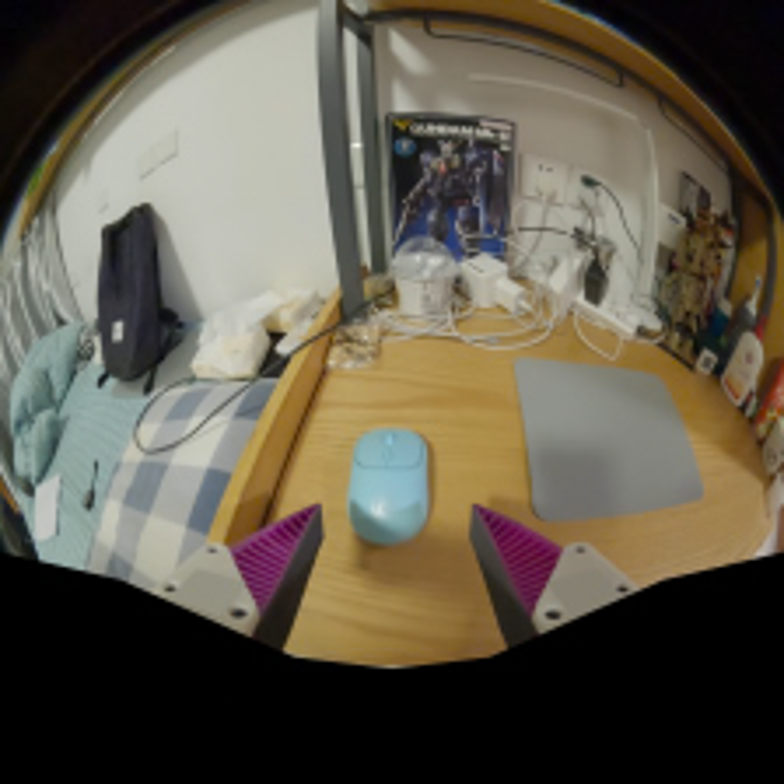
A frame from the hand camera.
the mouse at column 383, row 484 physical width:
62 millimetres.
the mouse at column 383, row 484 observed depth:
233 millimetres.
